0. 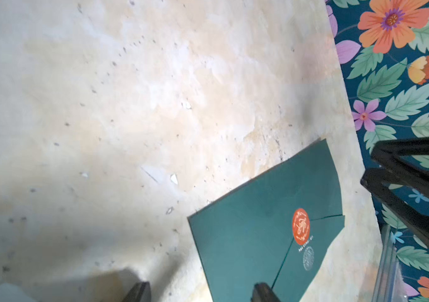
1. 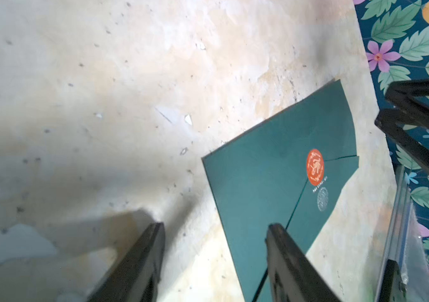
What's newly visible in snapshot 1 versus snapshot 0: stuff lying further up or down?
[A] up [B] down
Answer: B
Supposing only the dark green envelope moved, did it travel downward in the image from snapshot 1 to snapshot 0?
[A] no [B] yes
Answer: B
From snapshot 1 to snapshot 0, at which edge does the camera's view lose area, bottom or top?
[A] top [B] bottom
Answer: B
